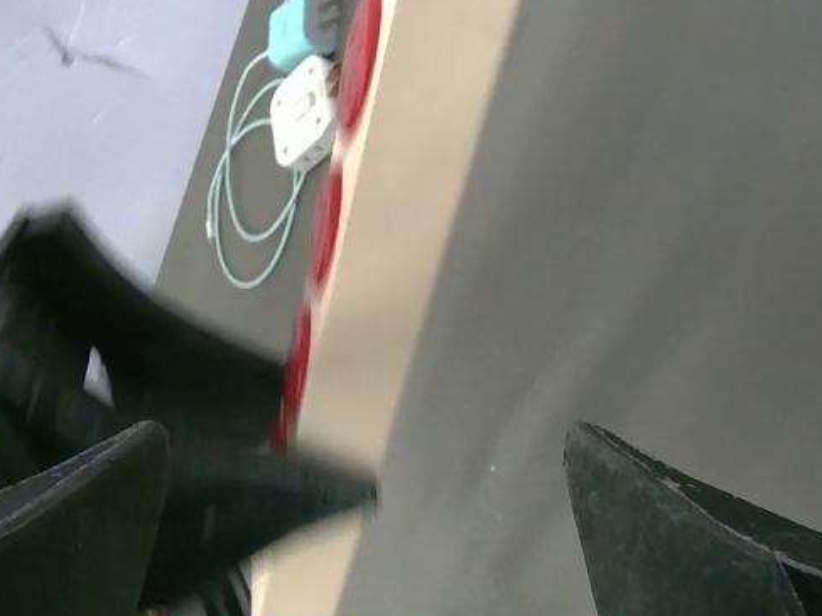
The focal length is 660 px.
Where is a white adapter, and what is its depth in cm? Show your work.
Pixel: (306, 97)
Endpoints: (302, 171), (305, 60)
Apparent size = √((305 - 302)² + (171 - 60)²) = 111 px
Real size ≈ 7.3 cm
Distance = focal length × real size / apparent size = 660 × 7.3 / 111 = 43.4 cm
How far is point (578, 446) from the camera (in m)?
0.139
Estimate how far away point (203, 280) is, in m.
0.580
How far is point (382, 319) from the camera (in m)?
0.182
